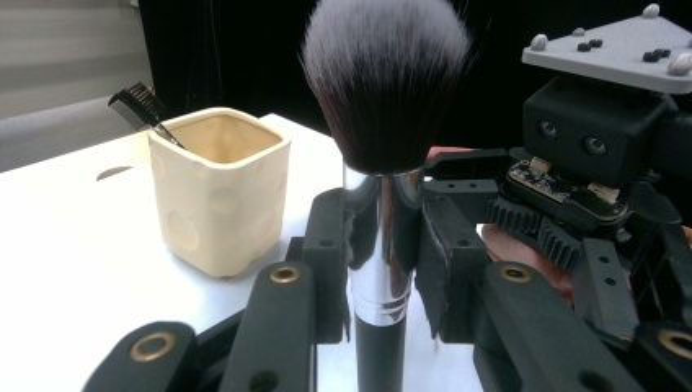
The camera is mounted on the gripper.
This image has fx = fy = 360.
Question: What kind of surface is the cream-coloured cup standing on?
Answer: It is standing on a plain white tabletop.

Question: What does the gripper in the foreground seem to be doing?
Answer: Holding a makeup brush upright

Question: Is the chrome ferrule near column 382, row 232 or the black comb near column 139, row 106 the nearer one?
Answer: The chrome ferrule, it seems.

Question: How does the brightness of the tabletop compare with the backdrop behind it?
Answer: The tabletop is brightly lit, while the backdrop behind it is very dark.

